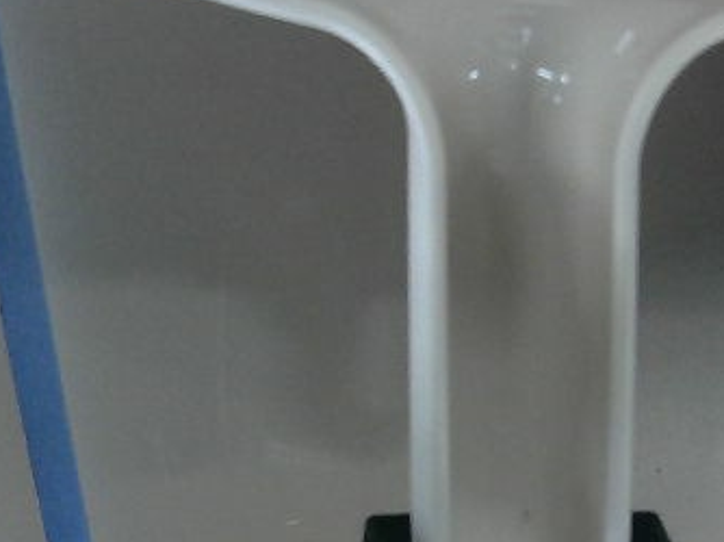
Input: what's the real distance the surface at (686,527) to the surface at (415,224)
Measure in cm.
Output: From the surface at (686,527) to the surface at (415,224) it is 13.3 cm.
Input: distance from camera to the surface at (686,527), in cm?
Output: From where the picture was taken, the surface at (686,527) is about 23.5 cm away.
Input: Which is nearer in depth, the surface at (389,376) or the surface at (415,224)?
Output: Between the surface at (415,224) and the surface at (389,376), the nearer to the camera turns out to be the surface at (415,224).
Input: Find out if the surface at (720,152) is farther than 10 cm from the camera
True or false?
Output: true
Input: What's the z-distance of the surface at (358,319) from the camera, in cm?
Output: The surface at (358,319) has a depth from the camera of 21.7 cm.
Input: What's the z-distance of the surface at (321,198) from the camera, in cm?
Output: The z-distance from the camera to the surface at (321,198) is 20.8 cm.
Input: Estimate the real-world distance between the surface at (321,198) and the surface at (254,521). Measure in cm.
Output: The Euclidean distance from the surface at (321,198) to the surface at (254,521) measures 7.9 cm.
